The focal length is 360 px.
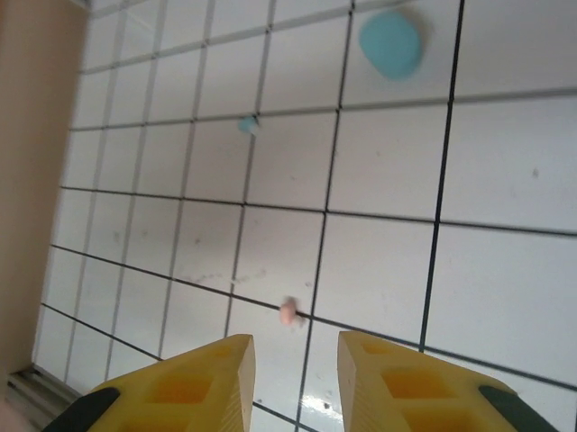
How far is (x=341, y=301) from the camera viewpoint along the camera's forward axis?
0.321 metres

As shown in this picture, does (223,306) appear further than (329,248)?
Yes

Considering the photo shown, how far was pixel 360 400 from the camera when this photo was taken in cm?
6.7

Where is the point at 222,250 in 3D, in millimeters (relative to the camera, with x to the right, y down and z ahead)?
(-74, 35, 401)

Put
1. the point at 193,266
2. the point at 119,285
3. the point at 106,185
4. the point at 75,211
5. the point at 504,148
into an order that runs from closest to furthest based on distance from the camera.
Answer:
the point at 504,148 → the point at 193,266 → the point at 119,285 → the point at 106,185 → the point at 75,211

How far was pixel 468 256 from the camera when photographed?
0.270 meters

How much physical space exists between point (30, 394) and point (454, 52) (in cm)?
75.9

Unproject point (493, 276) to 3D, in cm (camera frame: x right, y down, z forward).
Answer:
(15.1, 4.2, 26.0)

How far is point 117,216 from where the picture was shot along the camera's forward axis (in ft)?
1.681

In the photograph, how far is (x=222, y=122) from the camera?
1.384 ft

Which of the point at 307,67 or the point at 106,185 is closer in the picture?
the point at 307,67

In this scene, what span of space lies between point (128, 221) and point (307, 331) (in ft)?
1.017

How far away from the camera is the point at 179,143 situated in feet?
1.502

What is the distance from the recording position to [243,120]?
1.283 ft

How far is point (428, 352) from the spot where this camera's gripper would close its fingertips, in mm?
226

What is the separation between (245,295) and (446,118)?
0.836 feet

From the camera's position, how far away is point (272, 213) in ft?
1.213

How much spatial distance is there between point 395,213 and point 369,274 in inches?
2.27

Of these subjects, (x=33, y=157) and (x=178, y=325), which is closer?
(x=178, y=325)

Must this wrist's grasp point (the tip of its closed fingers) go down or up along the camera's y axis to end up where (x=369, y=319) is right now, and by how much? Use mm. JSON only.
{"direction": "down", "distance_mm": 52}

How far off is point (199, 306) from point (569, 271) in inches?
13.59

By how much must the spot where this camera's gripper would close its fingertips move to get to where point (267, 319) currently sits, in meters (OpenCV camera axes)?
(-0.023, 0.067, 0.267)

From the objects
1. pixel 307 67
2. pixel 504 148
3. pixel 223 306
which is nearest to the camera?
pixel 504 148

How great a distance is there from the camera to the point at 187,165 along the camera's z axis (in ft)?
1.465

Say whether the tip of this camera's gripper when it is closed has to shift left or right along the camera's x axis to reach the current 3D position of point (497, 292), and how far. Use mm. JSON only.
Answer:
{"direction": "right", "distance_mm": 151}

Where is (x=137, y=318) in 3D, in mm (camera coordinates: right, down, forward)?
(-198, 130, 466)

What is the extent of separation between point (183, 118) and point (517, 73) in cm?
36.5
